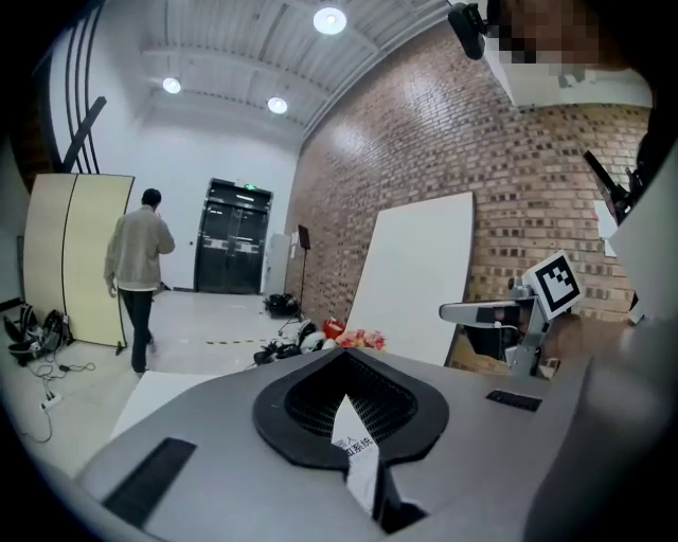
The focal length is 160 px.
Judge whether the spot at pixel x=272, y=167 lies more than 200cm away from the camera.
Yes.
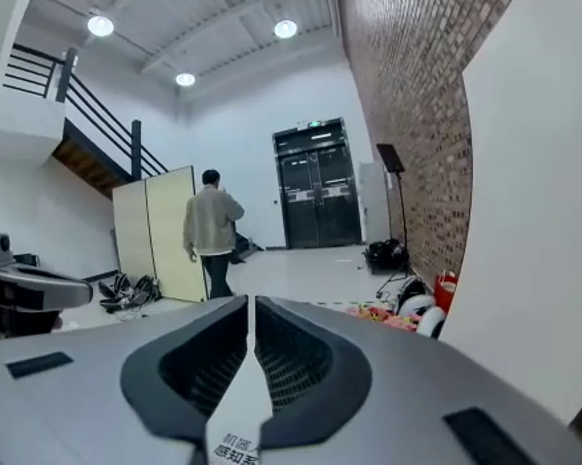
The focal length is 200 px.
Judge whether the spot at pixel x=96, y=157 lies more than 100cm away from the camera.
Yes.
